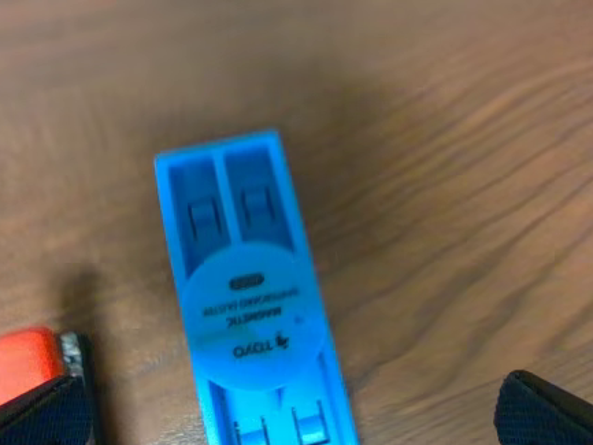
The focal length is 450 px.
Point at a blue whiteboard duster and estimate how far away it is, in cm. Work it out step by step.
Pixel: (269, 381)
Endpoints: (187, 340), (322, 308)
Apparent size = √((322 - 187)² + (340 - 308)²) = 139 px
Actual size ≈ 5.0 cm
Depth = focal length × actual size / apparent size = 450 × 5.0 / 139 = 16.2 cm
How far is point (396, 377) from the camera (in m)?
0.187
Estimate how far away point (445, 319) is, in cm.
19.3
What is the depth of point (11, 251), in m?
0.191
